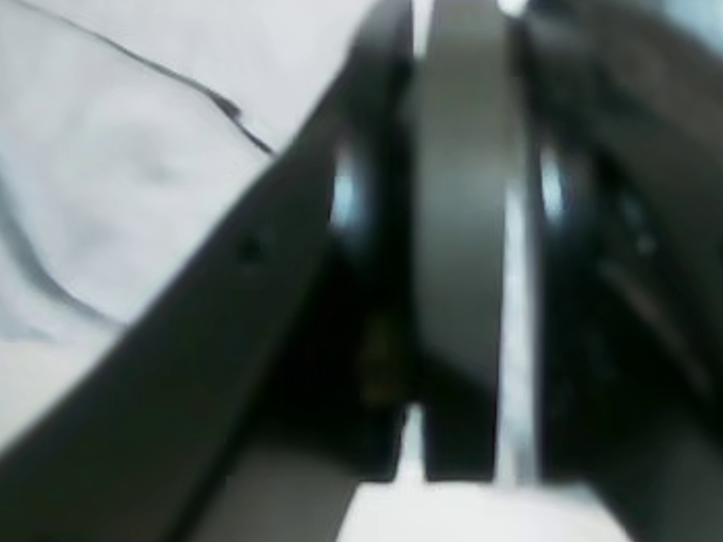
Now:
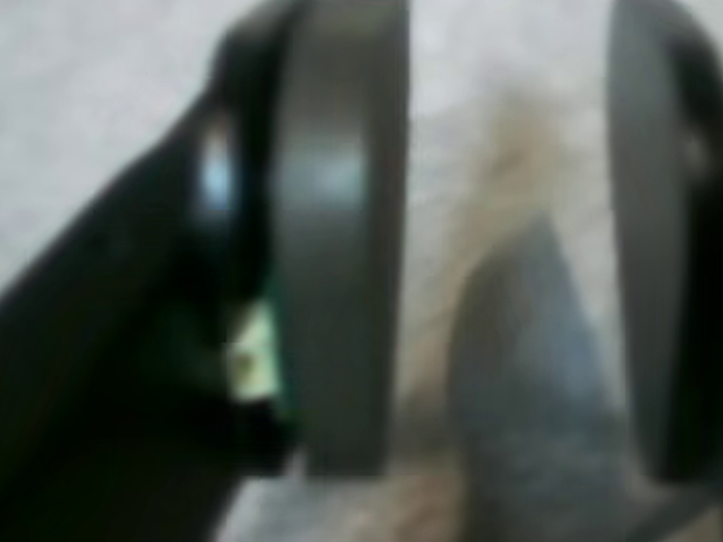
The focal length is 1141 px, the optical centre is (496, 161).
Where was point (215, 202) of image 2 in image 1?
on the gripper
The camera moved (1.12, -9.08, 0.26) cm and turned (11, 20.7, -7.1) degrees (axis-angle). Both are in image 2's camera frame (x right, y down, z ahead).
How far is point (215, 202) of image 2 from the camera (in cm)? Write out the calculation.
Same point in image 1: it moves with the camera, so can't triangulate
Estimated depth ~ 8.9 cm
